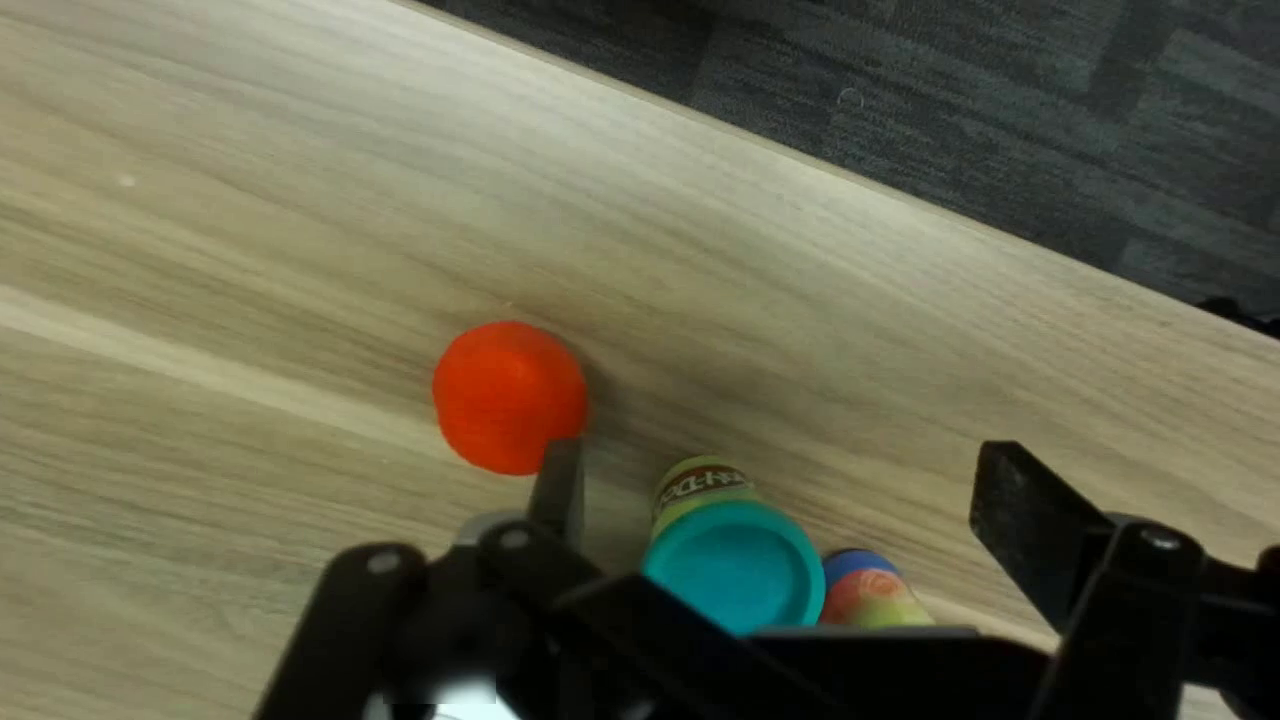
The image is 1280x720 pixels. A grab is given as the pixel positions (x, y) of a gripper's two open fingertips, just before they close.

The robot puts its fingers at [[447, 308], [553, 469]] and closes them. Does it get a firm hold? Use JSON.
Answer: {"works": true}

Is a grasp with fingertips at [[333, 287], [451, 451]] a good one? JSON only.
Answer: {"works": false, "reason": "finger_hits_object"}

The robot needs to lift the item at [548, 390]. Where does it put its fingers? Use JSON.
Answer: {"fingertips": [[409, 343], [615, 425]]}

